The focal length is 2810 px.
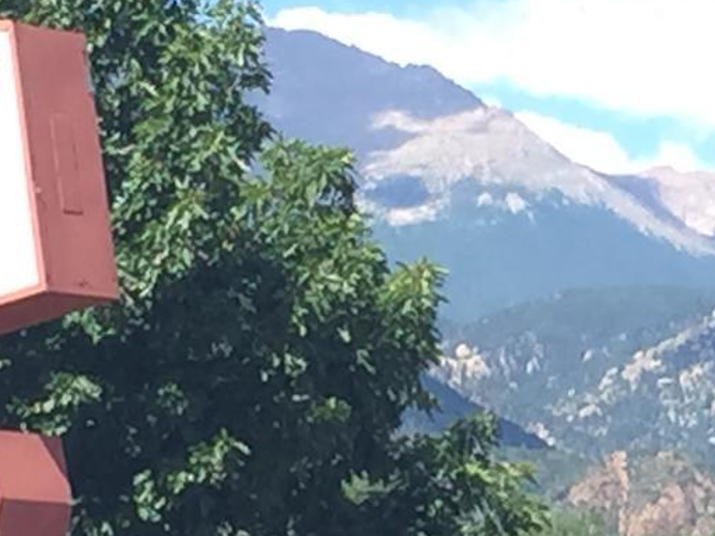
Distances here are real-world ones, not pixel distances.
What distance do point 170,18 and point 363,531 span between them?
215 inches

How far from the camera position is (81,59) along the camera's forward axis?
18.2 meters

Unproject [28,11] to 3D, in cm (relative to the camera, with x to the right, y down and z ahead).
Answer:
(-307, -239, 2629)

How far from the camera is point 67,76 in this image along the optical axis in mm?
17907

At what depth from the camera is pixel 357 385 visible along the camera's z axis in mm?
27511

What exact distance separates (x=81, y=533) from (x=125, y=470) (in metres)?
0.77

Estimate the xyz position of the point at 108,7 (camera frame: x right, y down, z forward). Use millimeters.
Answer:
(-2366, -2472, 26757)

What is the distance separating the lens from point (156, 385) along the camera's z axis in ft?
84.2

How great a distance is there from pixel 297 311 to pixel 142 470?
2.15m

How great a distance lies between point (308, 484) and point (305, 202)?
2842mm

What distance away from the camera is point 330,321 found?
27.0m

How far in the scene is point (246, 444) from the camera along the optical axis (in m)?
26.0

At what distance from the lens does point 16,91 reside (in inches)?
685

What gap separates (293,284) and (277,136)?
3.59 metres

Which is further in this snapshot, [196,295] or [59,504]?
[196,295]

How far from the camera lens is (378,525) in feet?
92.7

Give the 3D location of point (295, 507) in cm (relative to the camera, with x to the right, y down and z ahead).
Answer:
(-61, 239, 2798)

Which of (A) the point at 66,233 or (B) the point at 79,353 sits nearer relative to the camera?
(A) the point at 66,233

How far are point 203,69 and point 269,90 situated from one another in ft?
7.98

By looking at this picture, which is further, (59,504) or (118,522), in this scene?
(118,522)

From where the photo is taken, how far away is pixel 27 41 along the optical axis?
694 inches
